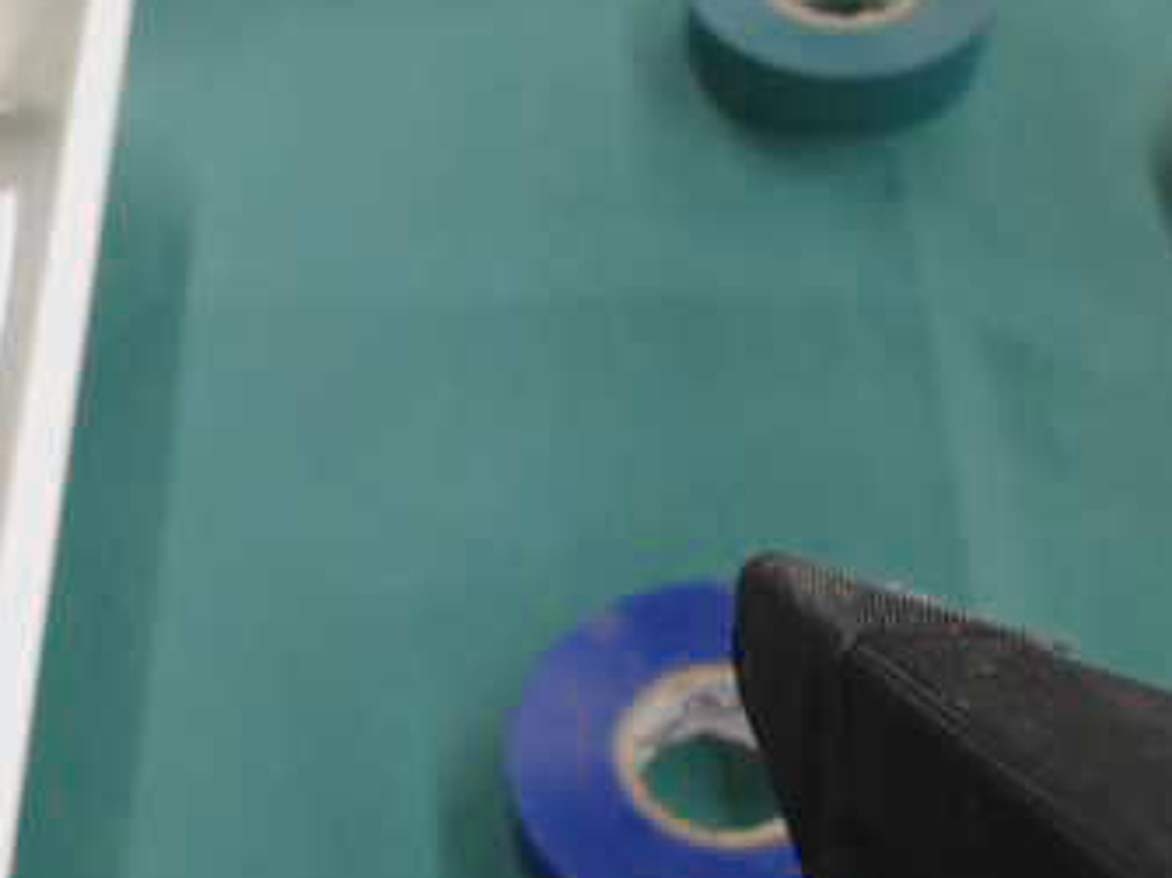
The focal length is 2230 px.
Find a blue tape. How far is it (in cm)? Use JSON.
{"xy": [785, 68], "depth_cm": 50.3}
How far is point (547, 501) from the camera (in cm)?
45.1
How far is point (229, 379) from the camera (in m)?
0.477
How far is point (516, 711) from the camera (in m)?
0.397
